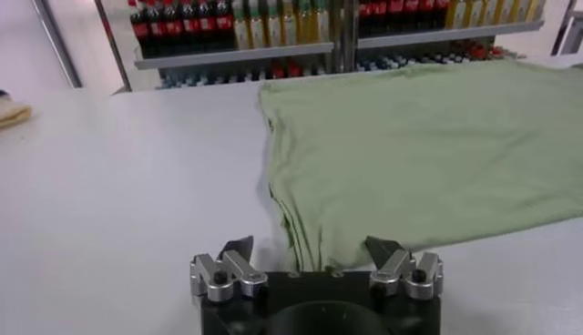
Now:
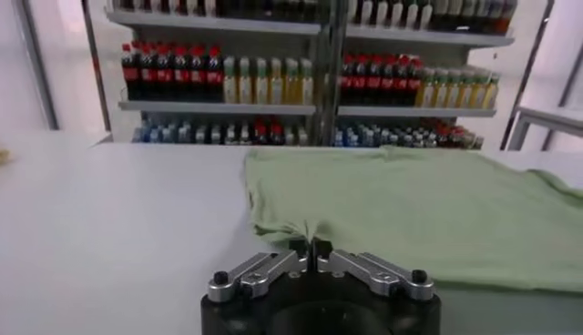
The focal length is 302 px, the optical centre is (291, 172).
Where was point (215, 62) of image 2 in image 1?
[223, 6]
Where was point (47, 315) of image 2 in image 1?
[74, 234]
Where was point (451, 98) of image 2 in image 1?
[488, 13]
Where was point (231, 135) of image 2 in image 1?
hidden
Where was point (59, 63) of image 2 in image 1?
[74, 31]
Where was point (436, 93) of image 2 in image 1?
[470, 9]
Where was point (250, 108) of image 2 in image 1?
[265, 52]
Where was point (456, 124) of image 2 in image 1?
[494, 45]
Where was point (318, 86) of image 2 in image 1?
[334, 18]
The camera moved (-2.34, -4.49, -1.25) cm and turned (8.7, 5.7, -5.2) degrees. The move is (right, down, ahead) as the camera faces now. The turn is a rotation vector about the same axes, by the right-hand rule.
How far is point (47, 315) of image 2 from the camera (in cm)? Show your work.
Same point in image 1: (74, 234)
Lens distortion: small
Corrected for the turn = (74, 234) rotated by (-8.7, -5.7, 5.2) degrees = (6, 267)
Shift in y = 267 - 315 = -48 px
Pixels from centre = 267 - 172 = 95 px
Depth = (focal length * move down - pixels from centre * move ahead) / shift = (302 * (-4.49) - 95 * (-1.25)) / (-48) = (-1355.98 - (-118.75)) / (-48) = -1237.23 / (-48) = 25.8 cm
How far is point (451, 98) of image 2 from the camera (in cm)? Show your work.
Same point in image 1: (488, 13)
Lens distortion: small
Corrected for the turn = (488, 13) rotated by (-8.7, -5.7, 5.2) degrees = (448, 89)
Shift in y = 89 - 98 = -9 px, too small to triangulate
Depth by eye ~ 153.8 cm
